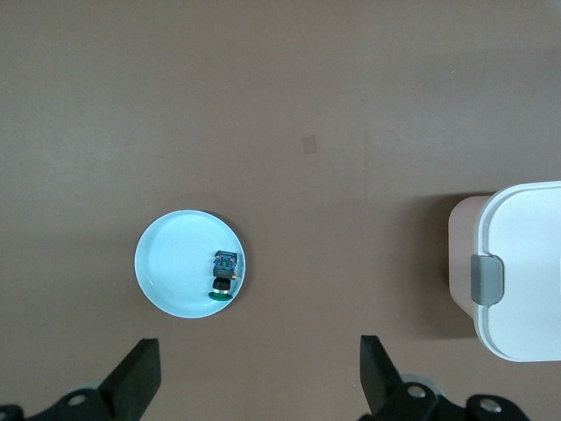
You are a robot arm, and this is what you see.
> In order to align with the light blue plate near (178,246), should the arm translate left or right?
Left
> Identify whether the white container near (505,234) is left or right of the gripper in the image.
Right
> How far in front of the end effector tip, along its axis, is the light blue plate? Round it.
Around 41 cm
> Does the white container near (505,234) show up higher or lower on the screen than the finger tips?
Higher
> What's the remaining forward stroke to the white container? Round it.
Around 26 cm
